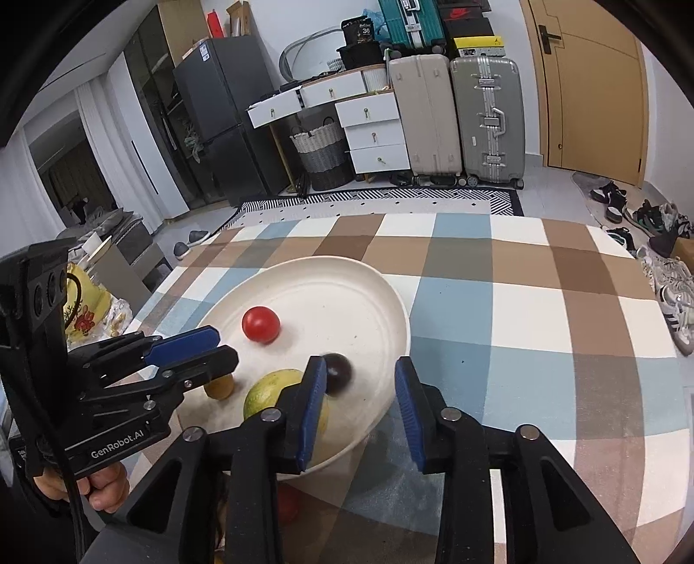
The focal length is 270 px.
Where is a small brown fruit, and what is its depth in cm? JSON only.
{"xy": [220, 386], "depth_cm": 17.5}
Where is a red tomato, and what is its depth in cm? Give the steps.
Location: (260, 324)
Edge pixels: (254, 342), (268, 307)
Size in the image = √((268 - 254)² + (342 - 307)²) = 38 px
Actual size ≈ 3.1 cm
Depth = focal length × actual size / size in the image = 270 × 3.1 / 38 = 22.0 cm
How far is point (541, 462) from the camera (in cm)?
4.9
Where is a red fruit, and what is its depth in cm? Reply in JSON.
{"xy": [287, 503], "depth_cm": 10.8}
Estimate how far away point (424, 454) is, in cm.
6.1
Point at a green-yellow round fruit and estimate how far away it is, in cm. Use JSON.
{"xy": [271, 391], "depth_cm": 12.9}
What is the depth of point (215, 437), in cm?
6.6
